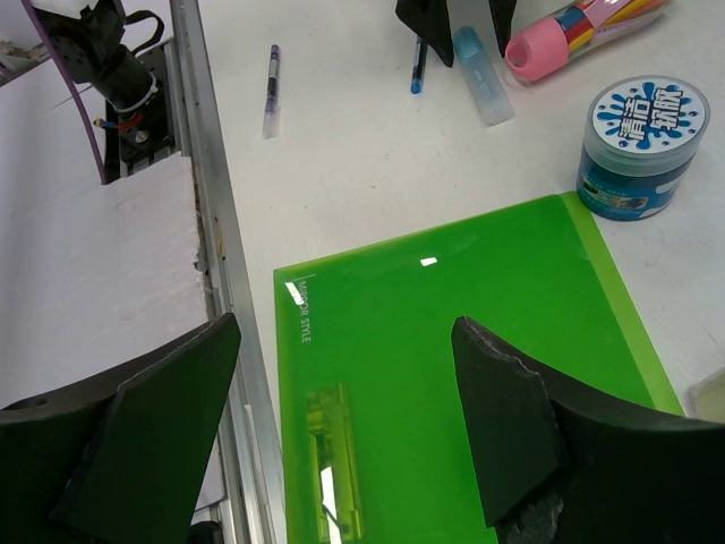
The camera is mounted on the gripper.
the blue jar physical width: 6 cm
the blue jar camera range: 26 cm
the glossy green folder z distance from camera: 29 cm
